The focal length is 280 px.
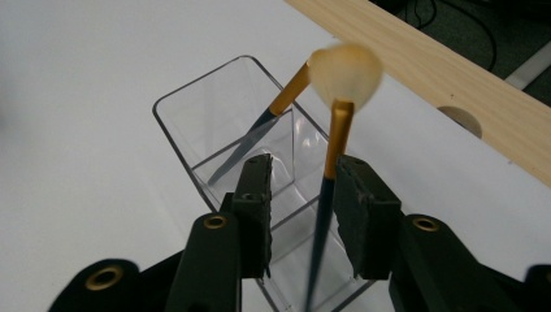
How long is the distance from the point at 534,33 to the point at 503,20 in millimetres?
134

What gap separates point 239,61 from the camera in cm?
15.7

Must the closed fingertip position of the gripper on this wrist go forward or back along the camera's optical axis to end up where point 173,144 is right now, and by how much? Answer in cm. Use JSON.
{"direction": "forward", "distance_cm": 2.0}

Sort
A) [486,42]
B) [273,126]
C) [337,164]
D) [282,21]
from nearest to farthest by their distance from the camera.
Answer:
[337,164] → [273,126] → [282,21] → [486,42]

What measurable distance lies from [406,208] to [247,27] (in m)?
0.251

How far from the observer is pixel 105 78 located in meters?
0.301

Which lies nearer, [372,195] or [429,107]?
[372,195]

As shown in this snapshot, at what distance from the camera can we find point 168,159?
247mm

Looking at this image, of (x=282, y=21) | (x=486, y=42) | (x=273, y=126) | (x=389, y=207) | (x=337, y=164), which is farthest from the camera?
(x=486, y=42)

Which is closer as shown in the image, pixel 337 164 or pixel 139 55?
pixel 337 164

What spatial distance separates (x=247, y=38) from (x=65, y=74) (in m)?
0.204

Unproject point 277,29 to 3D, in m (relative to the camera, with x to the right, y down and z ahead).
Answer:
(0.003, -0.142, 0.316)

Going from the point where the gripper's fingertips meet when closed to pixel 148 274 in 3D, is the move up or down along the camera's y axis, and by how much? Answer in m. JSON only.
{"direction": "down", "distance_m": 0.020}

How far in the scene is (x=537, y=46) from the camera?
119.6 centimetres

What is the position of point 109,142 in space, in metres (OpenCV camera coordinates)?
(-0.153, -0.013, 0.260)

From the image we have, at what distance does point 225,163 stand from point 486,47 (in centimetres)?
150.9

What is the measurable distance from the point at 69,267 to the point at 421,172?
0.280 meters

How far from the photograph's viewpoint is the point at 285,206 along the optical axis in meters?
0.217

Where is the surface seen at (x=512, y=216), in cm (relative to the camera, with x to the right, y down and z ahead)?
(17.4, 4.4, 20.5)

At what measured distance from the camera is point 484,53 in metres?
1.203

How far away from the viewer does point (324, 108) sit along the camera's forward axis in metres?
0.263

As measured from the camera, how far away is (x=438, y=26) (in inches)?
51.16

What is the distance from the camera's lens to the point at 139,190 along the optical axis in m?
0.234

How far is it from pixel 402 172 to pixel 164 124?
0.182 m

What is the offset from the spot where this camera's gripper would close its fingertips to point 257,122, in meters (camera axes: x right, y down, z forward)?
(-0.018, -0.024, 0.033)

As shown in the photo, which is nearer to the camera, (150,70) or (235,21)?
(150,70)

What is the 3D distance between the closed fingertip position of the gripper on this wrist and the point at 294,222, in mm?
34
